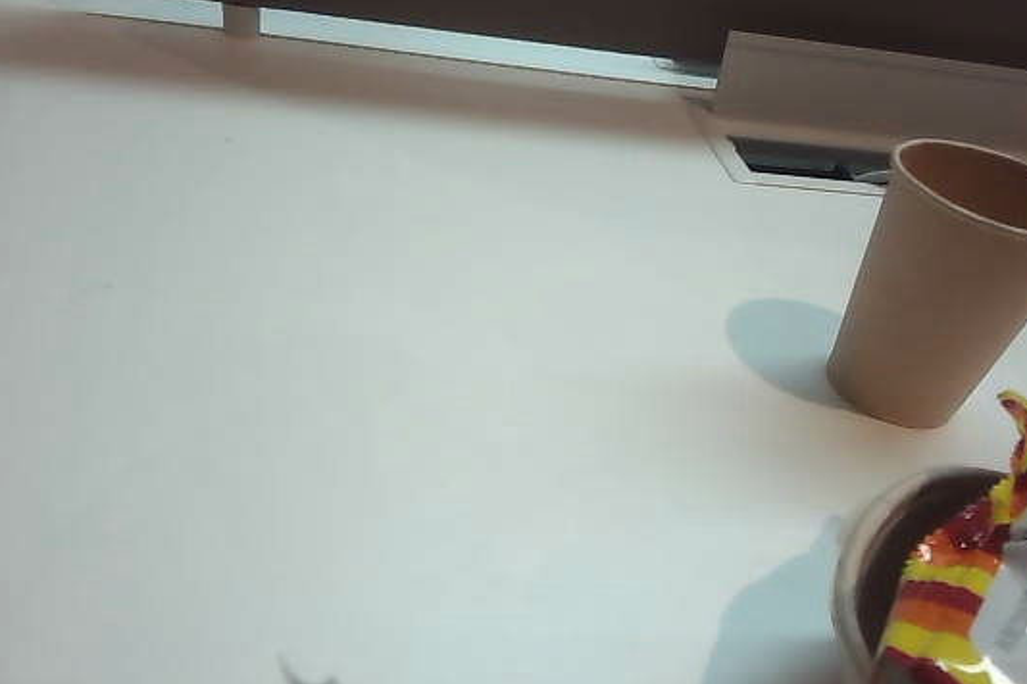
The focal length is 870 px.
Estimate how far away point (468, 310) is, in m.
0.37
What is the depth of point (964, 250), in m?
0.30
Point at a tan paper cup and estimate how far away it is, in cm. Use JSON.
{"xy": [977, 227], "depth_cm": 28.9}
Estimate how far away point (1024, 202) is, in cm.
33.8
